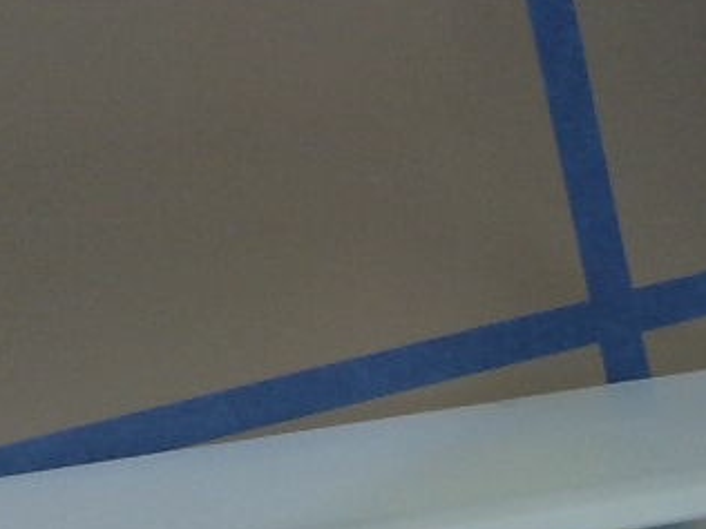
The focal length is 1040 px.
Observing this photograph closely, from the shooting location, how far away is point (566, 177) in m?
0.225

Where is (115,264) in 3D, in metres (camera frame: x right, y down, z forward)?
(-0.050, 0.000, 0.223)

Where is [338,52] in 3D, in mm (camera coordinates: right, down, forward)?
(-3, -45, 221)

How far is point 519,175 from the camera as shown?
0.224m

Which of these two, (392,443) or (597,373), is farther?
(597,373)

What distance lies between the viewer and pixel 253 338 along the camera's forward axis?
0.740ft

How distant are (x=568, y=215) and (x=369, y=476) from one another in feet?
0.267

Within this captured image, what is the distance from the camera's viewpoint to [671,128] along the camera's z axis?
0.225 m

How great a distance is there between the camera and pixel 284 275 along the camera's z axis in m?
0.225

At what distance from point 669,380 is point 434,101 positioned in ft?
0.257

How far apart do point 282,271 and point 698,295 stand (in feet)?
0.302

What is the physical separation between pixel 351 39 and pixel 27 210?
77 millimetres

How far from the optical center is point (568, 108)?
224 millimetres

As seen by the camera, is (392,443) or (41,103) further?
(41,103)

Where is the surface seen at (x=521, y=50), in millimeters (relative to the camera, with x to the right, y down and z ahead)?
(36, -46, 222)

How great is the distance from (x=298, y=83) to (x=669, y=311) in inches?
3.75

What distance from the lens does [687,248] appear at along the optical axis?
0.227m

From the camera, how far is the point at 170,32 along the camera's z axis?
0.722 feet

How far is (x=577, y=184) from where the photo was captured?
225mm

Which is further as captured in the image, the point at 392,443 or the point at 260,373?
the point at 260,373
